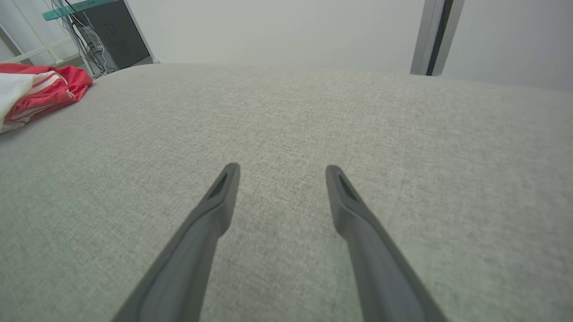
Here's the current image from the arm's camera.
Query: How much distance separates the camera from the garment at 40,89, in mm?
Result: 292 mm
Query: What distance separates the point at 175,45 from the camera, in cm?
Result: 81.1 cm
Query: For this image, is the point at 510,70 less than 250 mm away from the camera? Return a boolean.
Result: false
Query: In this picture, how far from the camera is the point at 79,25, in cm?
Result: 148.1 cm
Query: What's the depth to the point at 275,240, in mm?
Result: 107 mm
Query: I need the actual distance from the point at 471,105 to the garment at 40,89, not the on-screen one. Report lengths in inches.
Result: 20.3 in
